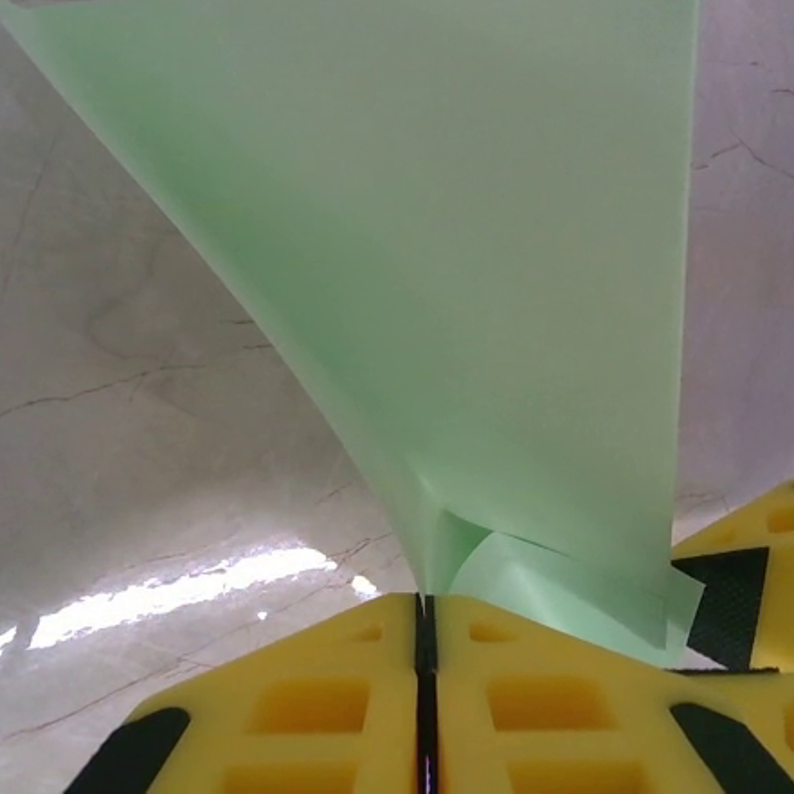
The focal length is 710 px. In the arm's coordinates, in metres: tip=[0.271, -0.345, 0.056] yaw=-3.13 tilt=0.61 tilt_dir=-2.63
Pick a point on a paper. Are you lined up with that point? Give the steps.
Paper: at (416, 141)
Spot straight below the gripper: (312, 532)
Offset right in the image ≈ 0.021 m
Offset up in the image ≈ 0.068 m
Image right, in the arm's axes = (cos(yaw), sin(yaw)) = (cos(-3.13), sin(-3.13)) = (-1.000, -0.012)
Image up, in the arm's axes = (-sin(yaw), cos(yaw)) = (0.012, -1.000)
Move = offset right * image right + offset up * image up = 0.021 * (-1.000, -0.012) + 0.068 * (0.012, -1.000) = (-0.020, -0.068) m
Goal = tip + move = (0.271, -0.345) + (-0.020, -0.068) = (0.251, -0.413) m
Distance to move = sqrt((-0.020)^2 + (-0.068)^2) = 0.071 m
Lined up (within 0.02 m)? 0.071 >= 0.02, so no
